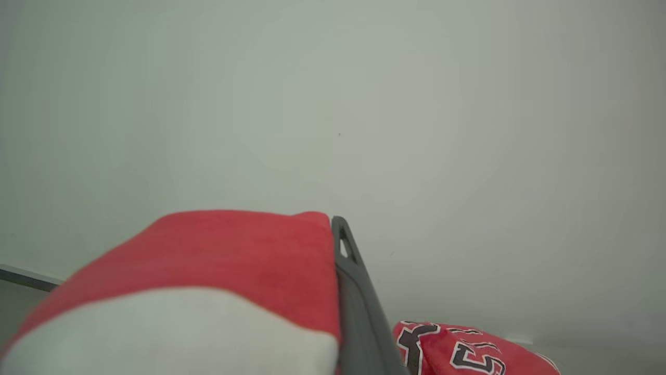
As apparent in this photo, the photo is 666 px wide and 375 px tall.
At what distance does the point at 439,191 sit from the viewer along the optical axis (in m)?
0.519

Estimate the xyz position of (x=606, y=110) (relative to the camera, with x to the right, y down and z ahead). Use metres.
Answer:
(0.516, -0.182, 0.439)

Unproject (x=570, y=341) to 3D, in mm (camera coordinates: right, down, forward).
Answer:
(614, 346, 610)

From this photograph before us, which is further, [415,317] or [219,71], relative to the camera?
[415,317]

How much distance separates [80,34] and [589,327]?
134.9 centimetres

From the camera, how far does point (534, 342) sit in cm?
61.8

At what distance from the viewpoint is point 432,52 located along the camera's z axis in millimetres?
444

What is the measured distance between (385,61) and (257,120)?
0.885 feet

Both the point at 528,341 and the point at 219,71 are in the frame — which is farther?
the point at 528,341

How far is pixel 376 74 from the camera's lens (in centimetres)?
46.4

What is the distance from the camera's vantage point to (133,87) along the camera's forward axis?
509 mm

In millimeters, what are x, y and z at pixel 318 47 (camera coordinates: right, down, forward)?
(-25, -295, 460)

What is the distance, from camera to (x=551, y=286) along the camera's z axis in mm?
562

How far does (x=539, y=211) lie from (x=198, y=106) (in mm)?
738

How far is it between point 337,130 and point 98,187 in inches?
23.18

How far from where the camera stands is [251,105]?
0.501m

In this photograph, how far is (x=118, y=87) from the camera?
0.511 meters

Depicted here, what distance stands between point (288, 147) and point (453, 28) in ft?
1.212

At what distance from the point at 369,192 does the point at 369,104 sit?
0.565 feet

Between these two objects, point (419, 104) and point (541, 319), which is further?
point (541, 319)

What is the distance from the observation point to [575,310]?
22.72 inches
